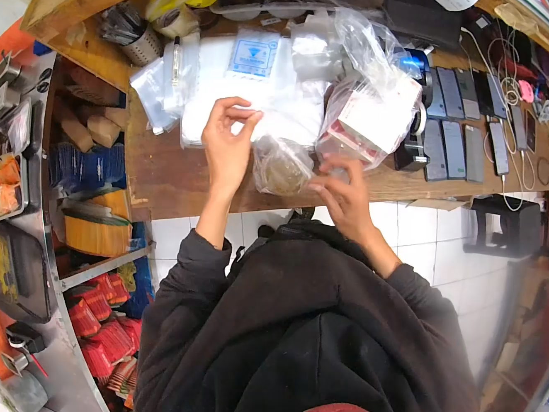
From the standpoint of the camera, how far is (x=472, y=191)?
593mm

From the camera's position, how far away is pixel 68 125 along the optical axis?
107.6 cm

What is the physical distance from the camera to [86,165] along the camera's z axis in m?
1.081

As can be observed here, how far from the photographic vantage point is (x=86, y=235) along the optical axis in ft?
3.525

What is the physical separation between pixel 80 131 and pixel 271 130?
1200 mm

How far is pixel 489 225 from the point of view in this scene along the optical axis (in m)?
1.489

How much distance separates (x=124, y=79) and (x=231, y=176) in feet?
1.739

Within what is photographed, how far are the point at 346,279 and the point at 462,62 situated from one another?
0.818m

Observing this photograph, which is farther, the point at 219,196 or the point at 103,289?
the point at 103,289

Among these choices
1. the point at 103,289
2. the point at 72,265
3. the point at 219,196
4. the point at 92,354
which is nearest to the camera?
the point at 219,196

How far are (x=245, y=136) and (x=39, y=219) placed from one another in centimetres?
75.6

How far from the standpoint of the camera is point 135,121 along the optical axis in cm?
58.0

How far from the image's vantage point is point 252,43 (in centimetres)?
54.8

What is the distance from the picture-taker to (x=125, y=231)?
1173mm

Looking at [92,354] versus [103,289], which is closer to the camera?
[92,354]

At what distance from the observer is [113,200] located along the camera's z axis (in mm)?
1178

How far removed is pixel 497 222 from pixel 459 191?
1.529m

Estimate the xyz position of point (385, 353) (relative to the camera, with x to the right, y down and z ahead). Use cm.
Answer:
(9.5, 12.2, 17.4)

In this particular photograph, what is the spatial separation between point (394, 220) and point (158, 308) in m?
1.413

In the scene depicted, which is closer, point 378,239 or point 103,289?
point 378,239

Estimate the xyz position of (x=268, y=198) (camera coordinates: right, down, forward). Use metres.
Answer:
(-0.015, -0.017, 0.597)

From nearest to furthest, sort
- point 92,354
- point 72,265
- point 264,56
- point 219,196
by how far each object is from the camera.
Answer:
point 219,196
point 264,56
point 92,354
point 72,265

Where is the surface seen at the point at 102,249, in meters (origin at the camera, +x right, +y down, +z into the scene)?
(-0.897, 0.219, 1.107)
